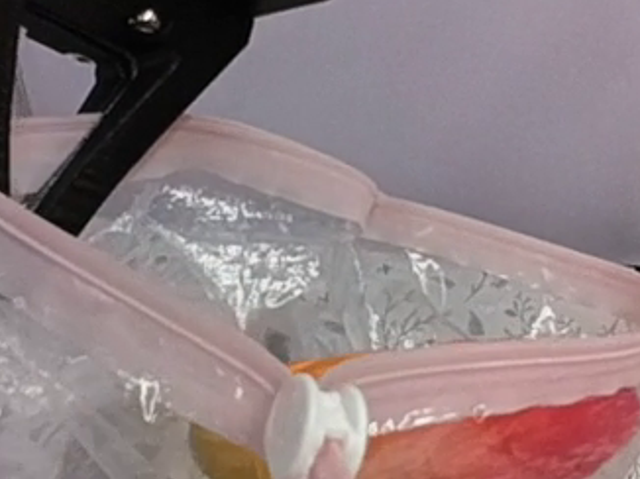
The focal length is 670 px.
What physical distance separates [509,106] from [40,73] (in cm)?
49.5

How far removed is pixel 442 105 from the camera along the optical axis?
0.575m

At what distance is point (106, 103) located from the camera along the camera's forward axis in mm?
142

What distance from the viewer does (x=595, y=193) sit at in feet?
1.918

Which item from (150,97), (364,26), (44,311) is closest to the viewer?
(44,311)

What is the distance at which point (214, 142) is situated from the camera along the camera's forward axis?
17.7 cm

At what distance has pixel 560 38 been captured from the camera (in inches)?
20.35

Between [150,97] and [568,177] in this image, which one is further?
[568,177]

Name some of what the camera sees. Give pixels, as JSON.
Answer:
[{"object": "stiffer zipper", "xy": [501, 372]}]

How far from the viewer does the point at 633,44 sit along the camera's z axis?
50.3 cm

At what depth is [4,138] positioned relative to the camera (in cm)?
11.5

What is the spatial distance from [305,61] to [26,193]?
0.482 metres

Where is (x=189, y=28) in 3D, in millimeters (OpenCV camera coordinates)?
(-27, -43, 130)

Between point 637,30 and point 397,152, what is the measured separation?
9.53 inches

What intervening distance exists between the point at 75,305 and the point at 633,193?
0.580 m

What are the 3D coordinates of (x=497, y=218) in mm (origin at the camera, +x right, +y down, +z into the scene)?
(169, -19, 623)

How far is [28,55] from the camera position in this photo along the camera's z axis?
67.2 cm

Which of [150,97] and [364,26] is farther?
[364,26]
